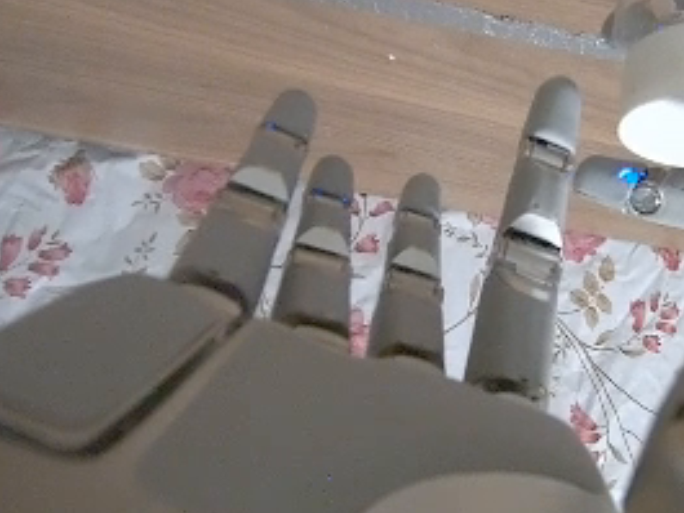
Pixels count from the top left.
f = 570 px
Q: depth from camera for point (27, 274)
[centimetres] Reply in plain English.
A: Along the camera's viewing axis, point (27, 274) is 56.8 cm out.
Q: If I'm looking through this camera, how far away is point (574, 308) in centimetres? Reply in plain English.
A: The scene depth at point (574, 308) is 54.5 cm.
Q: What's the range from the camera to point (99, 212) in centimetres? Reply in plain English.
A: Point (99, 212) appears at a camera distance of 58.2 cm.
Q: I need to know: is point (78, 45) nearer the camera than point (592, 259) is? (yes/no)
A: Yes.
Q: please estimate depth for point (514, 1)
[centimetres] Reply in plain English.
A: The range from the camera to point (514, 1) is 29.3 cm.
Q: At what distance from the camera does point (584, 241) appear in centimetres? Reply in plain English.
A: The scene depth at point (584, 241) is 55.7 cm.
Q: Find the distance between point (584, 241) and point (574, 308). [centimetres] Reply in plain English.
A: From point (584, 241) to point (574, 308) it is 6.7 cm.
